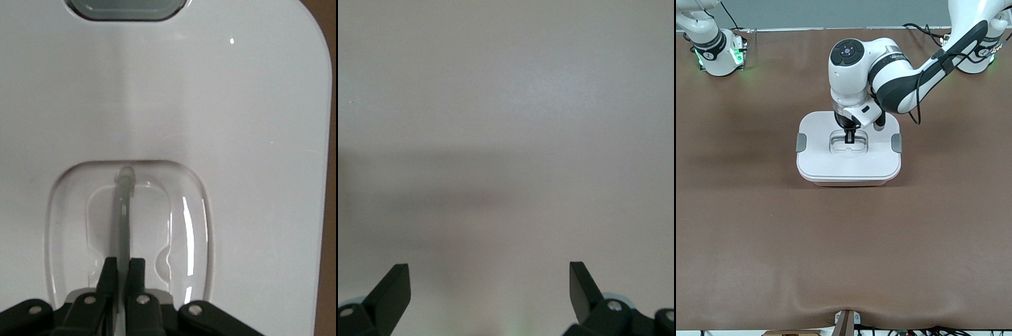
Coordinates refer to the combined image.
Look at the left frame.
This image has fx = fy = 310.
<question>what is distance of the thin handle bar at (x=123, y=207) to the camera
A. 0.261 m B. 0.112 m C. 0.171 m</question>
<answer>C</answer>
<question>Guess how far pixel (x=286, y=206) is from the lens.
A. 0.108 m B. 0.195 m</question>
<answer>B</answer>
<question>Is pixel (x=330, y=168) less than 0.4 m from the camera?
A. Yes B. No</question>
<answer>A</answer>
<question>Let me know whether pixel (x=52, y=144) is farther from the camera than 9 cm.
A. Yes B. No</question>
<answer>A</answer>
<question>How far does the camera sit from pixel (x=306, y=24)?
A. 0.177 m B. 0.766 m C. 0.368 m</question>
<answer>A</answer>
